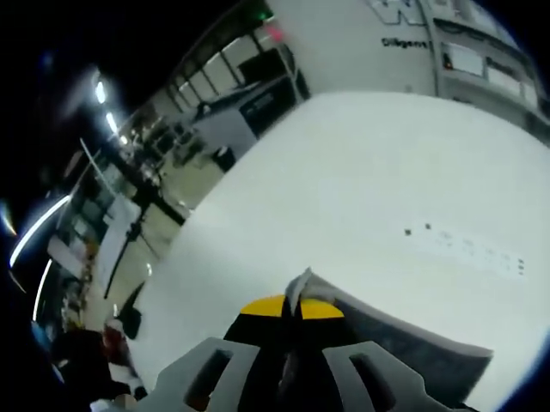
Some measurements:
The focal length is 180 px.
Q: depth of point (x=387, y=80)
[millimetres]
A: 1481 millimetres.
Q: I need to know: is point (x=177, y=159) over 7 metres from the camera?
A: No.
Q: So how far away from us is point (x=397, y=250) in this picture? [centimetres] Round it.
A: 20 centimetres.
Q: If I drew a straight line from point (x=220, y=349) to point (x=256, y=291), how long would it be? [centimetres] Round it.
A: 20 centimetres.
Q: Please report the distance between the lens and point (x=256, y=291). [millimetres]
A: 247 millimetres.
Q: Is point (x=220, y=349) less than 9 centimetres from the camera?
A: Yes.
